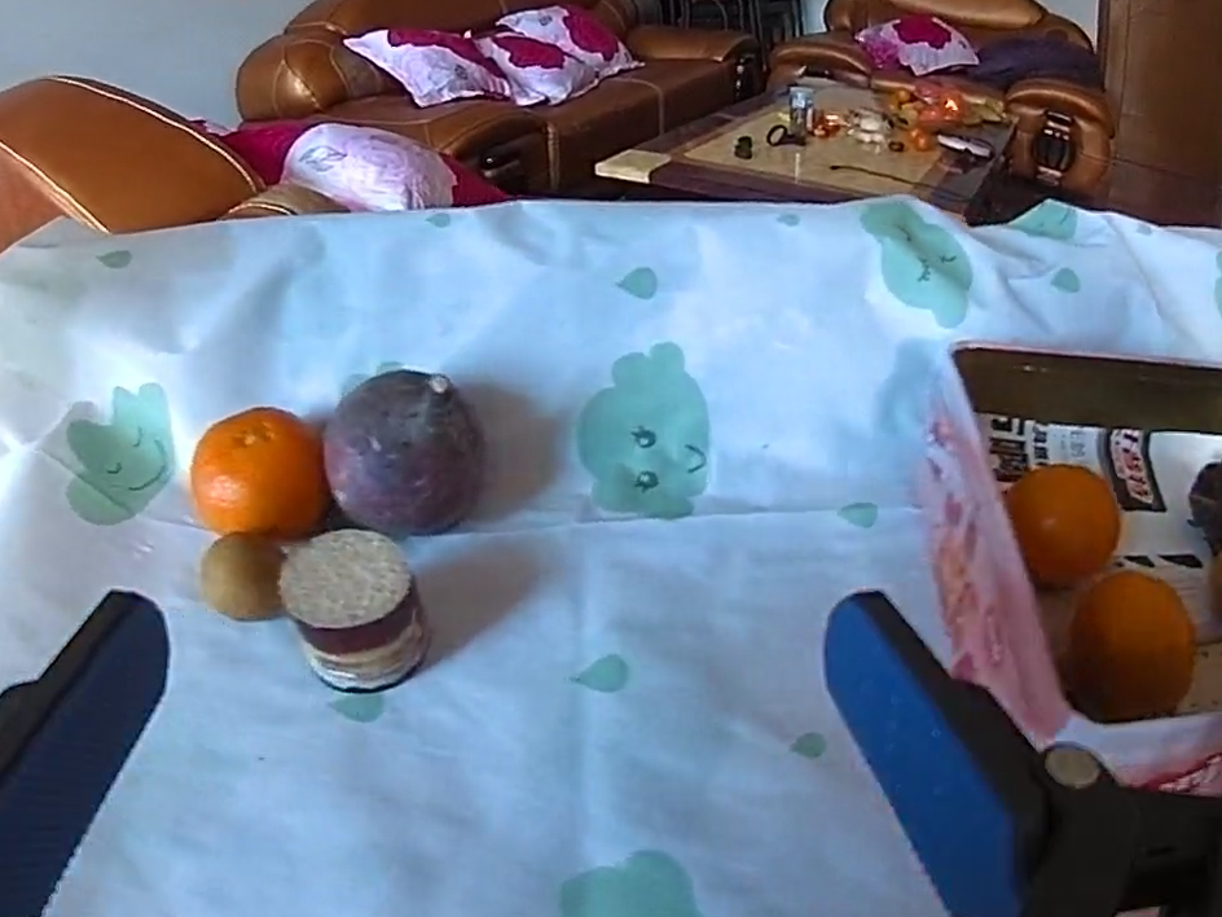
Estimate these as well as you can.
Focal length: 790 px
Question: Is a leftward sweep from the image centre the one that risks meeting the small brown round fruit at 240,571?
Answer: yes

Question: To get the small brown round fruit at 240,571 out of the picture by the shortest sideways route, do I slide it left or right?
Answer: left

